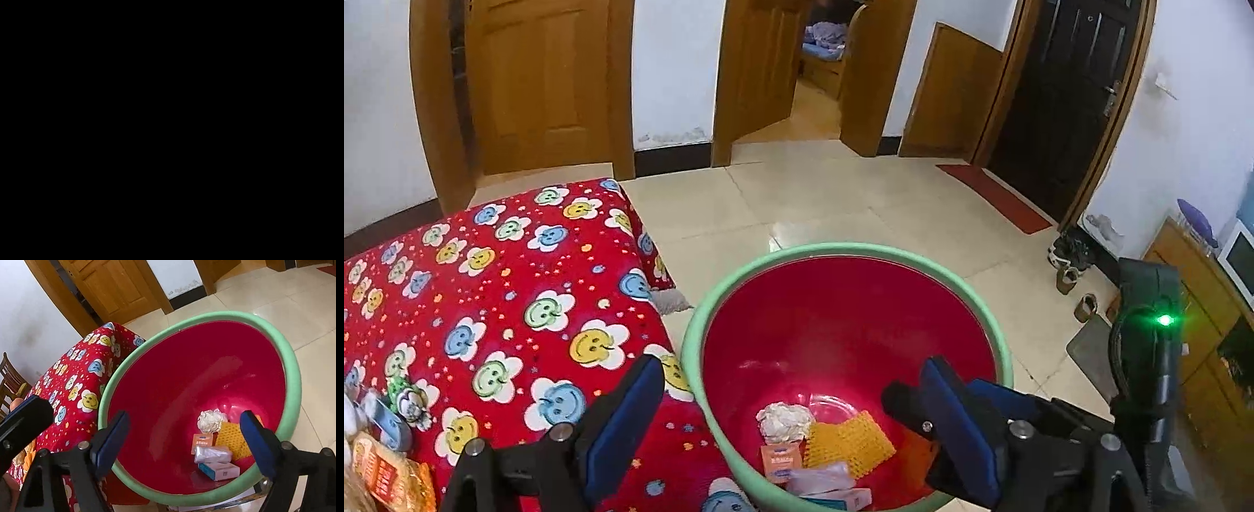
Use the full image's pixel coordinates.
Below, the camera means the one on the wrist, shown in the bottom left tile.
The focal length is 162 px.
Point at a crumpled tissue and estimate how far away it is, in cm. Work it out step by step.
Location: (210, 419)
Opposite edges: (196, 424), (227, 418)
Size in pixels = √((227 - 196)² + (424 - 418)²) = 32 px
Physical size ≈ 7.1 cm
Depth = focal length · physical size / size in pixels = 162 · 7.1 / 32 = 35.9 cm
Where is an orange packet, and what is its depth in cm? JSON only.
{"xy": [202, 442], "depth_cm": 32.4}
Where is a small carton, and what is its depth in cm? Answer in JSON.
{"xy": [219, 471], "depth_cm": 23.5}
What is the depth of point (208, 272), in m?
1.271
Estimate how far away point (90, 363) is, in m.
0.258
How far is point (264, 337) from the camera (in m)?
0.157
